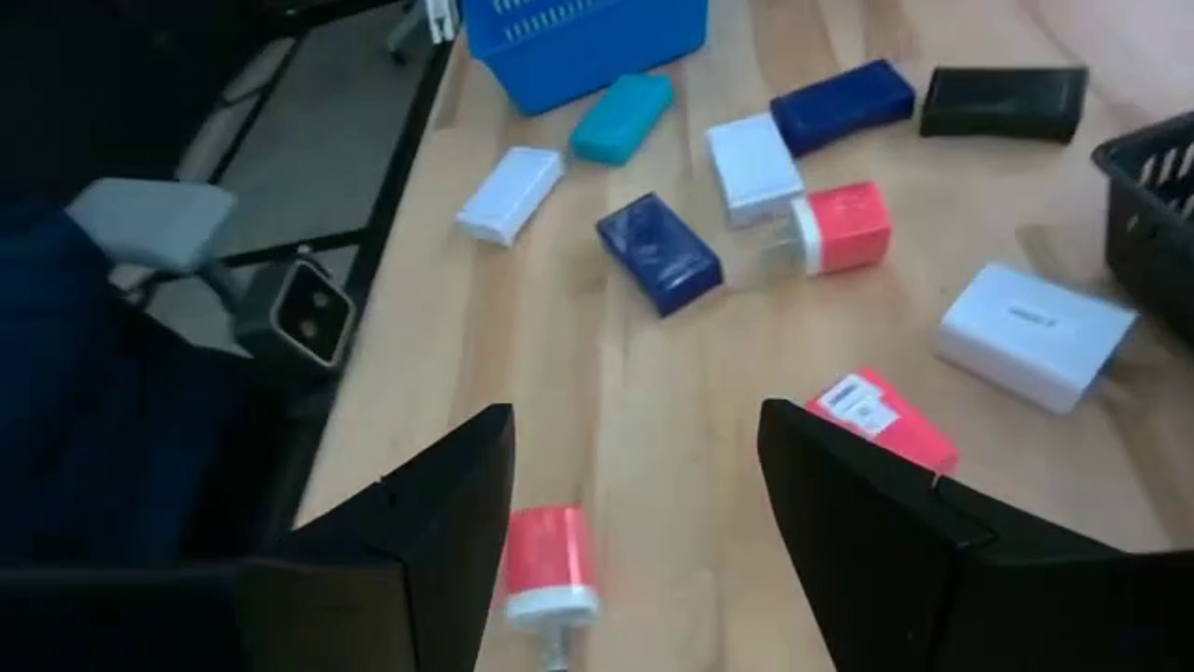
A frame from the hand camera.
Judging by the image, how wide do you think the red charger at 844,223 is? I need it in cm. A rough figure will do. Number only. 4
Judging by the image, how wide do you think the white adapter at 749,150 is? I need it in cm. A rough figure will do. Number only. 3
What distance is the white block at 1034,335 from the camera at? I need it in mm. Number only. 199
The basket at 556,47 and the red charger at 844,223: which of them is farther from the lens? basket
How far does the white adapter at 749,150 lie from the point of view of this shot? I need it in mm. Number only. 301
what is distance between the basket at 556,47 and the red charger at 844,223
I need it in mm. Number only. 210
